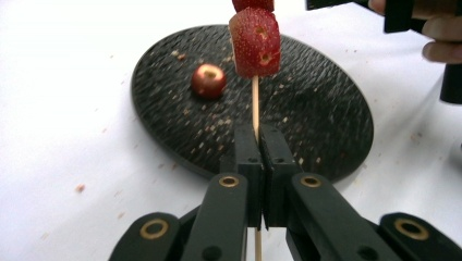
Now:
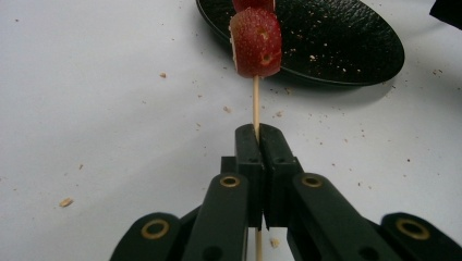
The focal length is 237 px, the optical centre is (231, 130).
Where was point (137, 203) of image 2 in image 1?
out of view
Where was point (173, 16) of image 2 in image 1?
[112, 96]
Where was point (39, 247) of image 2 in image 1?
out of view
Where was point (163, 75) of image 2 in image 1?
[81, 187]
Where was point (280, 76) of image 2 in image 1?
hidden
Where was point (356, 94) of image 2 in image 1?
hidden
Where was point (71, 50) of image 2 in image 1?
out of view
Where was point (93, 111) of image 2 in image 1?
out of view
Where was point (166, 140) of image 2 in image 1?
out of view
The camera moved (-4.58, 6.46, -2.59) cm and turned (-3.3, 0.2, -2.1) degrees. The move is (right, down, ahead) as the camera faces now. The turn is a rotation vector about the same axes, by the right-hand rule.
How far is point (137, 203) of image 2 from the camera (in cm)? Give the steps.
Match in image 1: out of view, so can't triangulate
Estimated depth: about 11.7 cm
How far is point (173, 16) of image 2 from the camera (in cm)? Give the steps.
Match in image 1: (112, 96)
Lens distortion: small
Corrected for the turn = (112, 96) rotated by (3.3, -0.2, 2.1) degrees = (111, 77)
Disparity in x = 111 - 173 = -62 px
Pixels from centre = 111 - 231 = -120 px
Depth = (focal length * move right - pixels from centre * move ahead) / disparity = (237 * (-4.58) - (-120) * (-2.59)) / (-62) = (-1085.46 - 310.8) / (-62) = -1396.26 / (-62) = 22.5 cm
